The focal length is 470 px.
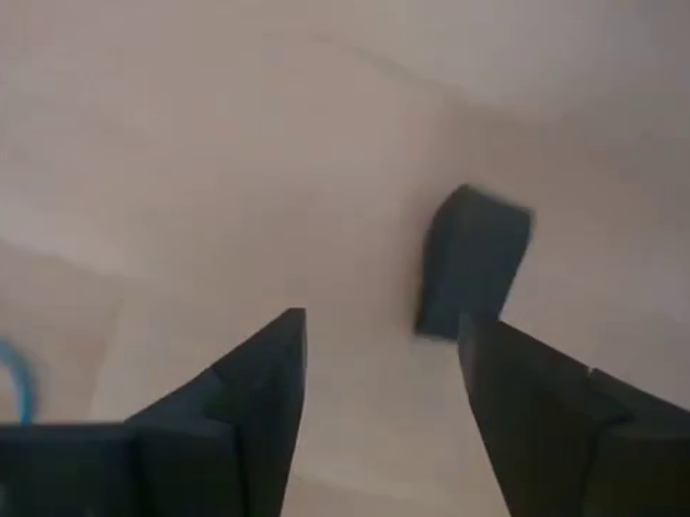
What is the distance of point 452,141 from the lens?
162 millimetres

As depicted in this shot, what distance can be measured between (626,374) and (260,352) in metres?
0.160

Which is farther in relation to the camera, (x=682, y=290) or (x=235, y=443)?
(x=682, y=290)

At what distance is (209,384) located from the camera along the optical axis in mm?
68

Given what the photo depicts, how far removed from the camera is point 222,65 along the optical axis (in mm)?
147

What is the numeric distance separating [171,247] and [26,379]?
61 mm

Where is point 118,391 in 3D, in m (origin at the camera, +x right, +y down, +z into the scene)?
(-0.073, 0.043, 0.148)

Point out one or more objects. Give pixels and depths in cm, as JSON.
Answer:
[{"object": "small black block", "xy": [472, 266], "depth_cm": 15.1}]

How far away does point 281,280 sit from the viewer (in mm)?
155

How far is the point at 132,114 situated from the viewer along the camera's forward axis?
143mm

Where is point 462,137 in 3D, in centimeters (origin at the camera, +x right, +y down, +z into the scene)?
(4.0, -4.2, 16.3)

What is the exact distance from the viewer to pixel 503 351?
8.4cm

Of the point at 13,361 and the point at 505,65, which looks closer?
the point at 13,361

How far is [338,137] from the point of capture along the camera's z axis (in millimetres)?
155

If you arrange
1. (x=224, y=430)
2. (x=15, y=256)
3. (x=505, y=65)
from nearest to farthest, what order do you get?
(x=224, y=430) → (x=15, y=256) → (x=505, y=65)

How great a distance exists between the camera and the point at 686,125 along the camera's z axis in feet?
0.584

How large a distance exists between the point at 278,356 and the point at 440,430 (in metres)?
0.106
